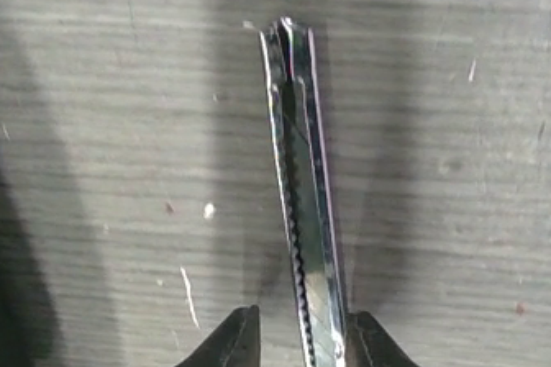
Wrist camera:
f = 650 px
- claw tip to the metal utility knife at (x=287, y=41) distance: 0.063 m
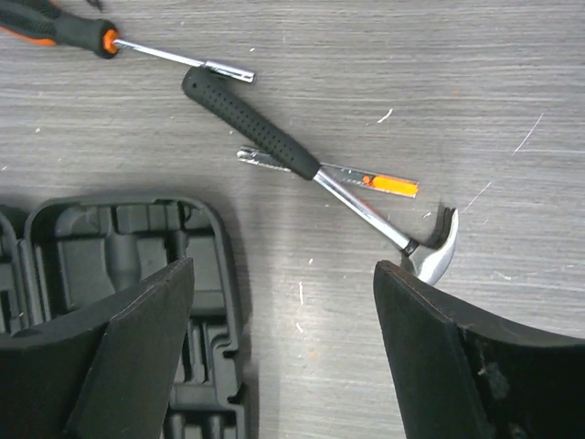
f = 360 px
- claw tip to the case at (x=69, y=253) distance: 0.196 m
